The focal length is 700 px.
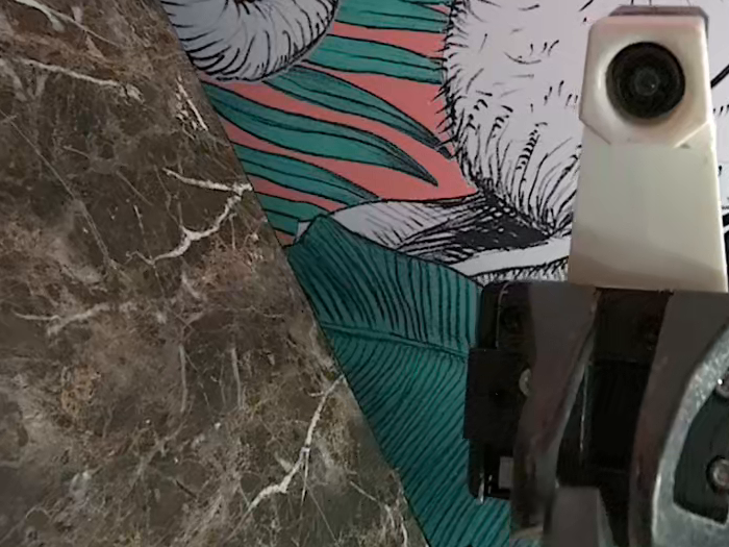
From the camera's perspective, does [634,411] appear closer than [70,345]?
Yes

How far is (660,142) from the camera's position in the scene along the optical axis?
17.6 cm

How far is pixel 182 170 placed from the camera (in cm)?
57.1

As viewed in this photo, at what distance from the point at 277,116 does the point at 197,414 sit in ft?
1.12

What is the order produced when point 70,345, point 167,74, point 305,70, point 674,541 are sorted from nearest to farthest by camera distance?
1. point 674,541
2. point 70,345
3. point 167,74
4. point 305,70

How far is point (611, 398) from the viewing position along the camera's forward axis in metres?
0.19

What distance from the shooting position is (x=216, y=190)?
1.975 feet

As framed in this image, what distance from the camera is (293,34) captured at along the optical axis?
714mm

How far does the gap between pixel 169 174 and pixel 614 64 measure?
42.7cm

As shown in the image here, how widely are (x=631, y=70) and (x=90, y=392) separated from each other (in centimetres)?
32.2

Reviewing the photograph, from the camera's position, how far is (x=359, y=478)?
61.5cm

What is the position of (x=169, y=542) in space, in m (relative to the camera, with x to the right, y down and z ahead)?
(-0.090, 0.126, 0.413)

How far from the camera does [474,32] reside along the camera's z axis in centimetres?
66.5

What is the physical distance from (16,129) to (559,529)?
1.351 ft

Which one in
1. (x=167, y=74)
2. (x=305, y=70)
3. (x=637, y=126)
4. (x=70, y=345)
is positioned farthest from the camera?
(x=305, y=70)

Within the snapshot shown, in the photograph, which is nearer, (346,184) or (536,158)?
(536,158)

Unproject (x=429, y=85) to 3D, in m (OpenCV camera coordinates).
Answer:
(0.066, -0.172, 0.687)

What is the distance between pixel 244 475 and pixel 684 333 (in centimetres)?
37.4

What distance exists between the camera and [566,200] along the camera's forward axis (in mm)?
668

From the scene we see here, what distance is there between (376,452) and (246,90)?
1.141ft

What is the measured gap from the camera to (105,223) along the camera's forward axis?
471mm

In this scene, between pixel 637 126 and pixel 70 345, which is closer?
pixel 637 126

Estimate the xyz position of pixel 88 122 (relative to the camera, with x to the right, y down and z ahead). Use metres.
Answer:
(-0.161, -0.090, 0.499)
